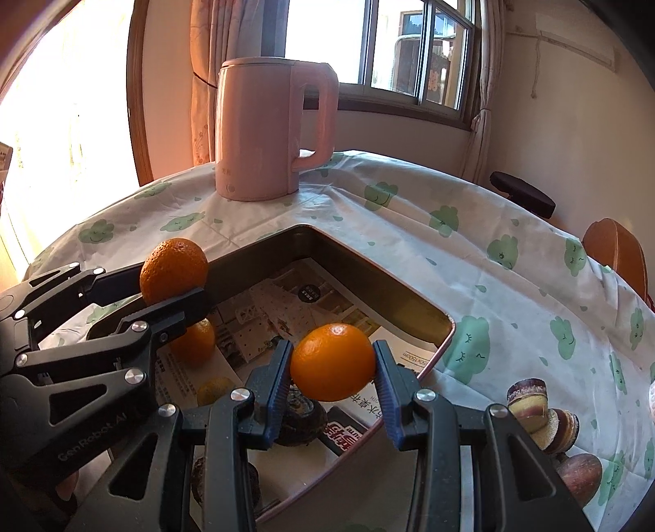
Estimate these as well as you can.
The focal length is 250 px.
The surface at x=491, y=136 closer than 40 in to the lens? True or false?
false
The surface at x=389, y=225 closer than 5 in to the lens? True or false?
false
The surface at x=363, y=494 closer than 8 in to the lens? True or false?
true
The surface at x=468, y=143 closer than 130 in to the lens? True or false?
true
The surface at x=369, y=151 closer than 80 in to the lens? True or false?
true
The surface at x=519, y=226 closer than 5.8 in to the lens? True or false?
false
